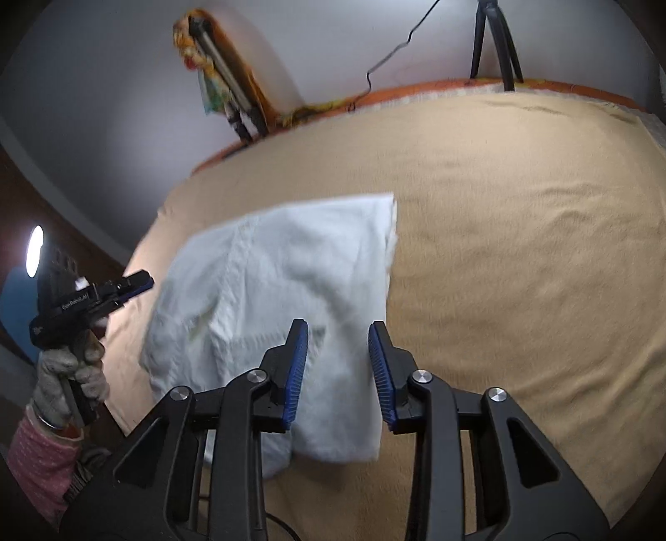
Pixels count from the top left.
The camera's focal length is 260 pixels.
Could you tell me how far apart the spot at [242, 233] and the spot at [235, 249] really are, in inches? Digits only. 0.7
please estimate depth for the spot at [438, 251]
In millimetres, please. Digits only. 189
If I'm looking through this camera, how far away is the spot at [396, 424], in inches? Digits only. 2.6
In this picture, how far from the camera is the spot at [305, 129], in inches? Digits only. 15.8
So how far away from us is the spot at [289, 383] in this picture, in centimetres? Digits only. 7.6
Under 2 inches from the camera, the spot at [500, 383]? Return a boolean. False
